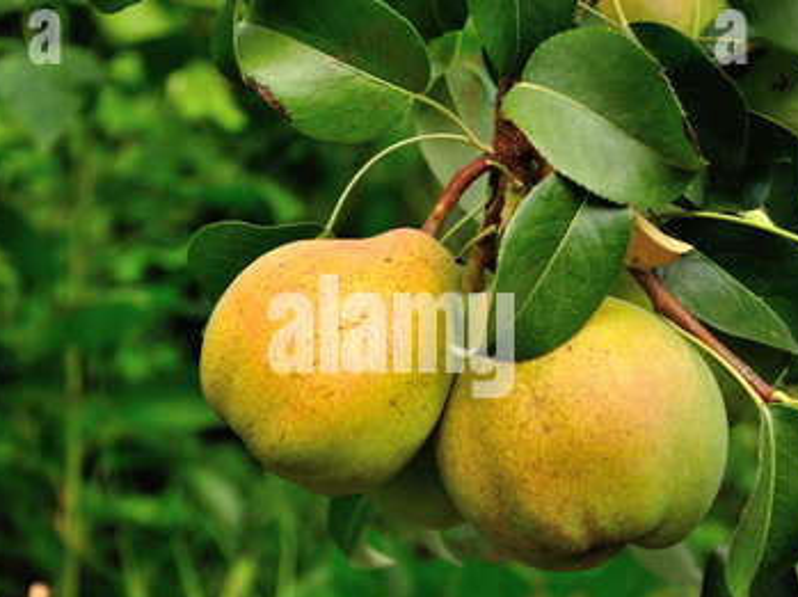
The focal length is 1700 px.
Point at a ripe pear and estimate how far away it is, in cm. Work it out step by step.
Position in the image: (588, 444)
Endpoints: (456, 504), (719, 389)
Size in the image = √((719 − 456)² + (504 − 389)²) = 287 px
Real size ≈ 7.7 cm
Distance from the camera = focal length × real size ÷ size in the image = 1700 × 7.7 ÷ 287 = 45.6 cm
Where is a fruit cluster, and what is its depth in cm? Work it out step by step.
Position in the image: (449, 440)
Endpoints: (206, 330), (719, 481)
Size in the image = √((719 − 206)² + (481 − 330)²) = 535 px
Real size ≈ 14.5 cm
Distance from the camera = focal length × real size ÷ size in the image = 1700 × 14.5 ÷ 535 = 46.1 cm
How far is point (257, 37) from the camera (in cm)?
47.7
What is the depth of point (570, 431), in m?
0.45
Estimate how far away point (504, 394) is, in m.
0.46
